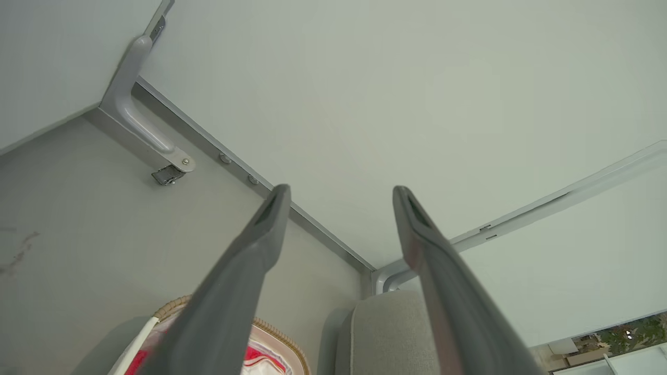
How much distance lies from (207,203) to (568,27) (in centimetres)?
85.3

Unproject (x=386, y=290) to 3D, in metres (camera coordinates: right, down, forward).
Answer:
(0.195, 0.424, 0.940)

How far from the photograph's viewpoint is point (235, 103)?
0.59 metres

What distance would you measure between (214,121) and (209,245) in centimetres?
30.1

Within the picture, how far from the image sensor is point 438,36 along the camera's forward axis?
48.2cm

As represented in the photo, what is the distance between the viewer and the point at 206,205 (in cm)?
62.7

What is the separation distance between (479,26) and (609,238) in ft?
2.81

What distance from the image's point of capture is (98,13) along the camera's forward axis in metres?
0.29

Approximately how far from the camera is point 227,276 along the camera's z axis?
0.214 ft

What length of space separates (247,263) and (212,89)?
0.61m

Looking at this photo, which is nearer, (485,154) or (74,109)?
(74,109)

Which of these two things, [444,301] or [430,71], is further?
[430,71]

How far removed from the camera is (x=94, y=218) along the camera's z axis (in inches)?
17.08

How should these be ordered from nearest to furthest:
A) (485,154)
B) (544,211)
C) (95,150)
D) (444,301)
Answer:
(444,301), (95,150), (485,154), (544,211)

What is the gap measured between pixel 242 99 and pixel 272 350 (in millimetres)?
525

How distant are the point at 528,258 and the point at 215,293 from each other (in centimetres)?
109.6

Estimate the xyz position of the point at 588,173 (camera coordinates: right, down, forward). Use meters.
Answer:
(0.678, -0.013, 0.645)

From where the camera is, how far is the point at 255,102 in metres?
0.59

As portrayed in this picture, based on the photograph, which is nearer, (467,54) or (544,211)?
(467,54)

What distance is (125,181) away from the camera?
0.51 metres

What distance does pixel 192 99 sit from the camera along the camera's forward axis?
594mm

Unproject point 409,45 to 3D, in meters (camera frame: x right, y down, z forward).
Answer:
(0.149, -0.264, 0.497)

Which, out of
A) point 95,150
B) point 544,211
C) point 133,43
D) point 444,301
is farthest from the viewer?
point 544,211
